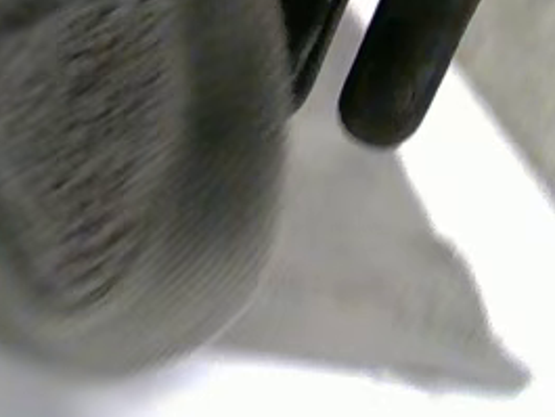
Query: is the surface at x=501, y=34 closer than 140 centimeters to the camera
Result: yes
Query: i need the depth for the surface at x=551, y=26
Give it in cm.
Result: 61.8 centimeters
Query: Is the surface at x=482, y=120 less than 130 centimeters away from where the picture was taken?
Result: yes
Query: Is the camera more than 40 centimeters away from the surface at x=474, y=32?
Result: yes
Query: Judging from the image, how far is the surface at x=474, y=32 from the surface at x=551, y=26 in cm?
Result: 5.3 centimeters
